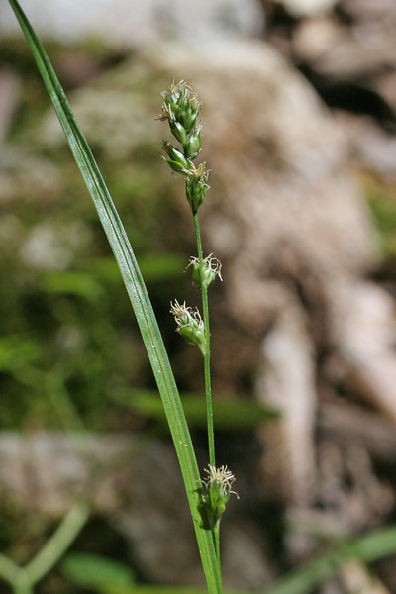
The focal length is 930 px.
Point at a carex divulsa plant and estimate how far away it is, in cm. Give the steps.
Pixel: (203, 278)
Opposite edges: (179, 84), (219, 555)
Size in pixels = sqrt((219 - 179)^2 + (555 - 84)^2) = 473 px
Real size ≈ 7.8 cm
Depth = focal length * real size / size in pixels = 930 * 7.8 / 473 = 15.3 cm
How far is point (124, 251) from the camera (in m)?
0.161
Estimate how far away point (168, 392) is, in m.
0.159
